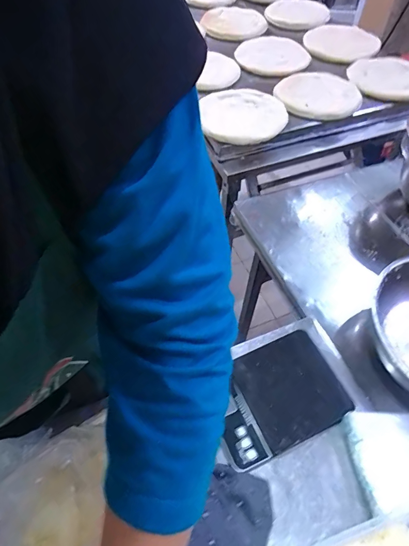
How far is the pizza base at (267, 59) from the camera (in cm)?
97.5
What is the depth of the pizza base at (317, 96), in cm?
87.0
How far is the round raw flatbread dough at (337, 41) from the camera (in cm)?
102.6
